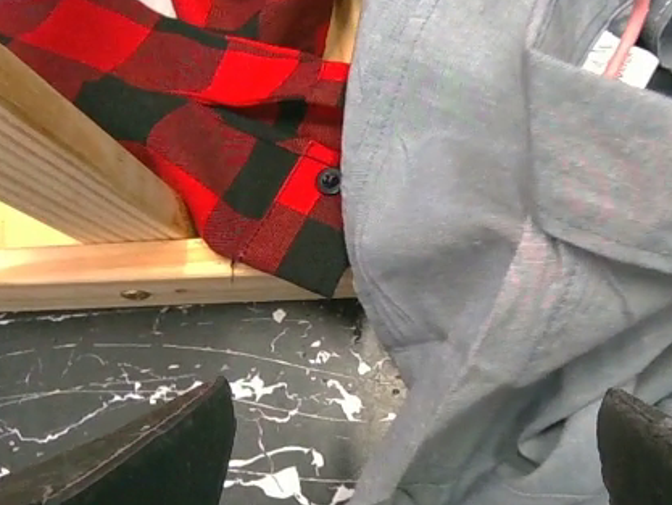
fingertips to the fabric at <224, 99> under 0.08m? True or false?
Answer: False
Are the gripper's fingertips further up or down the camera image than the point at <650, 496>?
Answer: Up
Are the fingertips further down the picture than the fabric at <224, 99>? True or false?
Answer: True
